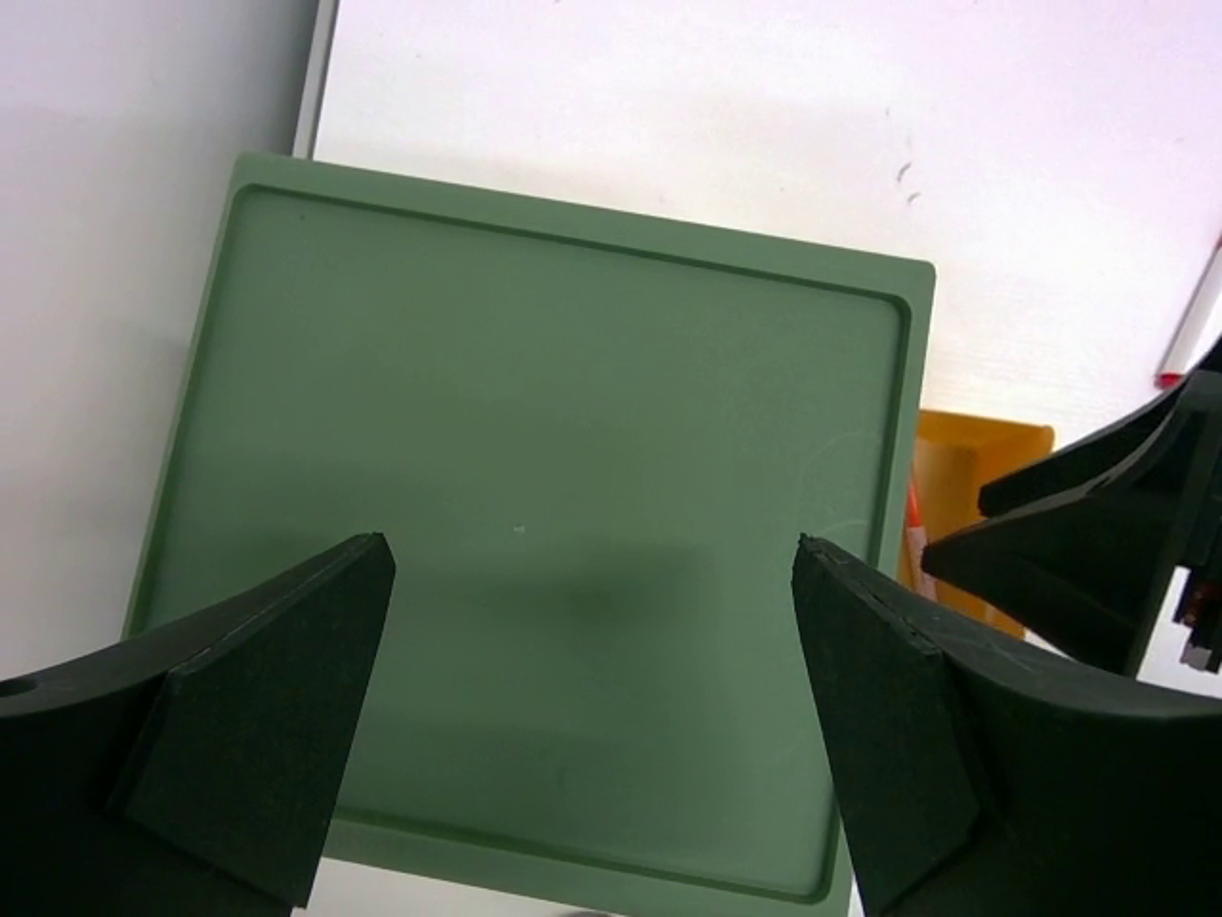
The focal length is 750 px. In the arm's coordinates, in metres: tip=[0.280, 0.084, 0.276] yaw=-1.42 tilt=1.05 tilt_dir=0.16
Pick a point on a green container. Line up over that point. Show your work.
Green container: at (592, 415)
Going straight down, the gripper lands at: (595, 562)
Offset right in the image: about -0.001 m
Offset up in the image: about 0.040 m
Image right, in the arm's axes = (cos(yaw), sin(yaw)) = (cos(-1.42), sin(-1.42)) = (0.150, -0.989)
Image up, in the arm's axes = (-sin(yaw), cos(yaw)) = (0.989, 0.150)
Move = offset right * image right + offset up * image up = -0.001 * (0.150, -0.989) + 0.040 * (0.989, 0.150) = (0.039, 0.007) m
Target = tip + move = (0.280, 0.084) + (0.039, 0.007) = (0.319, 0.091) m
Length of the move = sqrt(0.039^2 + 0.007^2) = 0.040 m
Lined up before moving (within 0.02 m)? 0.040 >= 0.02, so no
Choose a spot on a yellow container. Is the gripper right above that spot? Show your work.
Yellow container: at (965, 449)
Going straight down, the gripper lands at: (595, 562)
Offset right in the image: about 0.197 m
Offset up in the image: about 0.068 m
Image right, in the arm's axes = (cos(yaw), sin(yaw)) = (cos(-1.42), sin(-1.42)) = (0.150, -0.989)
Image up, in the arm's axes = (-sin(yaw), cos(yaw)) = (0.989, 0.150)
Move = offset right * image right + offset up * image up = 0.197 * (0.150, -0.989) + 0.068 * (0.989, 0.150) = (0.097, -0.185) m
Target = tip + move = (0.280, 0.084) + (0.097, -0.185) = (0.377, -0.101) m
Length of the move = sqrt(0.097^2 + (-0.185)^2) = 0.209 m
Lined up (within 0.02 m)? 0.209 >= 0.02, so no
